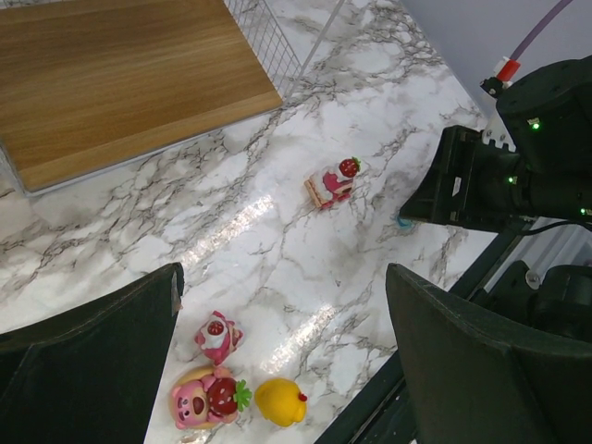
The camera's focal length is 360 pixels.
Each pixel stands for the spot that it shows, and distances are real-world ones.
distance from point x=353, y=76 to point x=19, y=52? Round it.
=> Approximately 40 centimeters.
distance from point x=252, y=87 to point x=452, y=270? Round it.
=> Approximately 36 centimeters.
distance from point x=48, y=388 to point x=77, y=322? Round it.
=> Approximately 2 centimeters.
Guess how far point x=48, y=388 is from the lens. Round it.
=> Looks like 7 centimeters.
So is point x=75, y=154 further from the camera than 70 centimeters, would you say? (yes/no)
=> no
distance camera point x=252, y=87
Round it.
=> That's 44 centimeters.
